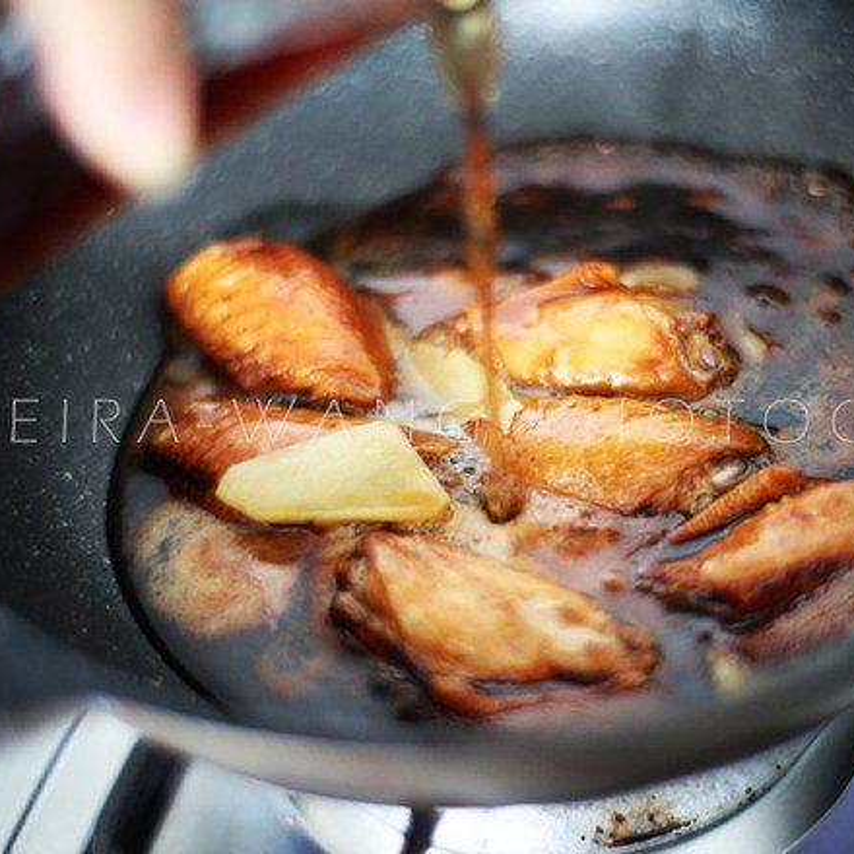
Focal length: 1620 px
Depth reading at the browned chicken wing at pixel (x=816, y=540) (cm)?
38.8 centimetres.
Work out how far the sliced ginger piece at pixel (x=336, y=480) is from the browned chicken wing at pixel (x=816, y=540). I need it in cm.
12.2 centimetres.
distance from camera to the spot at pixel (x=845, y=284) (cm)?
46.9 centimetres.
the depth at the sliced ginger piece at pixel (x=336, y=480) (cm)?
41.6 centimetres.
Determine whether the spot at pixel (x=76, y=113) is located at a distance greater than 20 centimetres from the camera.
Yep.
